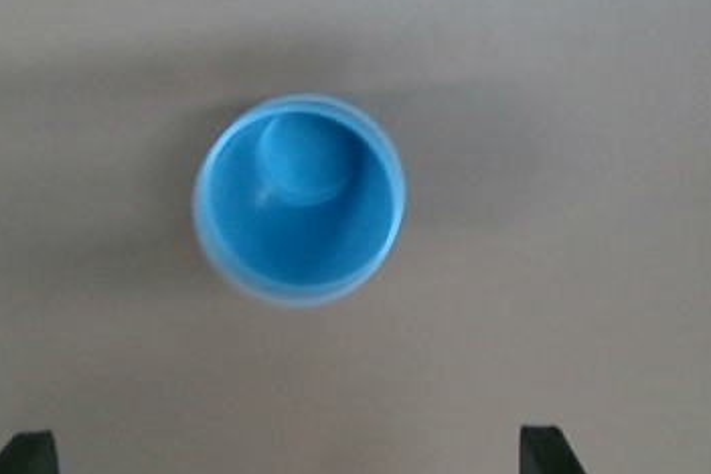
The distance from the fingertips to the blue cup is 252 mm.
